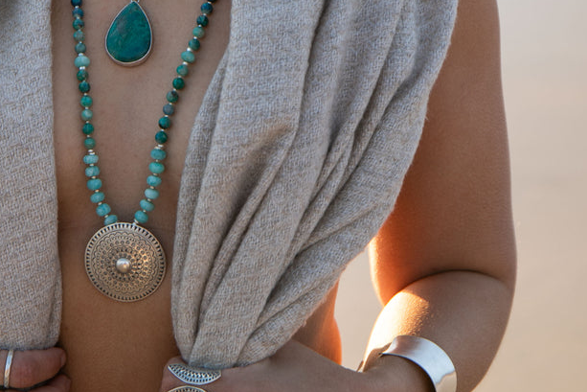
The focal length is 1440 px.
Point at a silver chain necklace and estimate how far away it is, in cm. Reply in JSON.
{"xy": [132, 13], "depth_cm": 94.9}
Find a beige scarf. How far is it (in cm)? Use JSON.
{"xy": [256, 114], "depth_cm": 86.7}
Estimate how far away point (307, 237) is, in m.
0.896
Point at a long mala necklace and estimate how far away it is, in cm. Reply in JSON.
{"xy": [117, 239], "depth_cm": 90.7}
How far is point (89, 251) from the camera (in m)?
0.912
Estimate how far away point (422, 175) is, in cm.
95.4
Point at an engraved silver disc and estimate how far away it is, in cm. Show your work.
Position in the image: (124, 262)
Edges: (88, 242), (161, 282)
Size in pixels = √((161 − 88)² + (282 − 242)²) = 83 px
True size ≈ 5.2 cm
Depth = focal length × true size / size in pixels = 1440 × 5.2 / 83 = 90.2 cm
